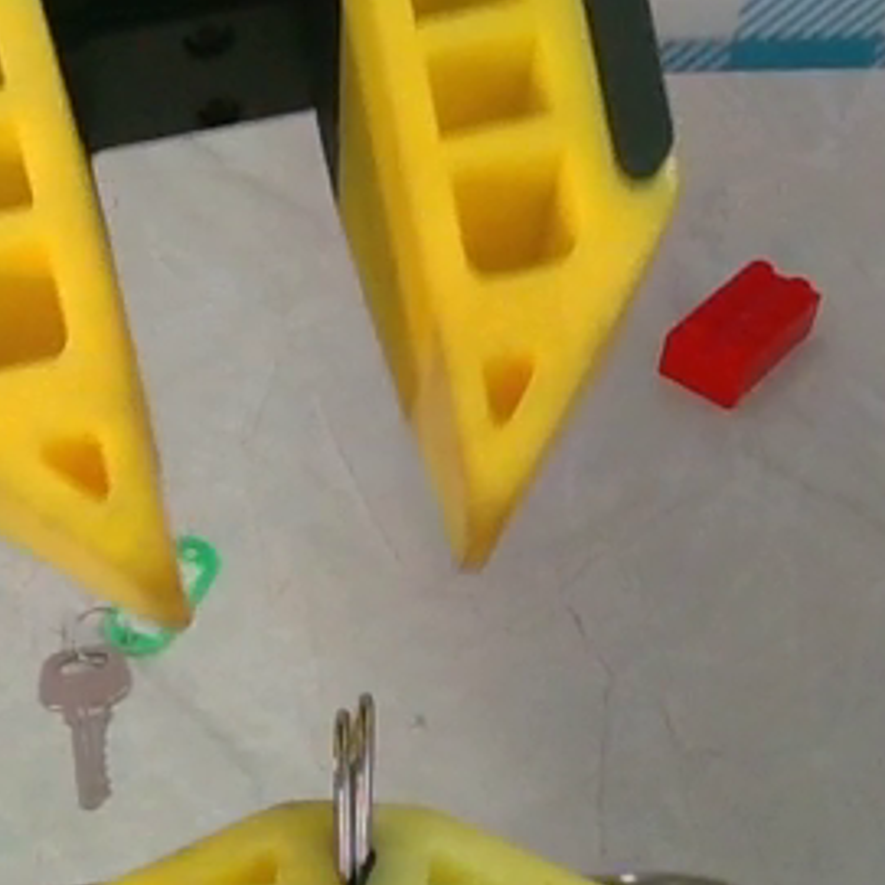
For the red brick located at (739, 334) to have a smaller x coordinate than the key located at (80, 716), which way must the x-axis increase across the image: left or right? left
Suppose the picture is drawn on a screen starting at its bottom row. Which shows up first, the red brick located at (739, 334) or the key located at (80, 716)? the key
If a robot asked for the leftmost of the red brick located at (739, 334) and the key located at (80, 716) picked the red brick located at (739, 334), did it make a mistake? yes
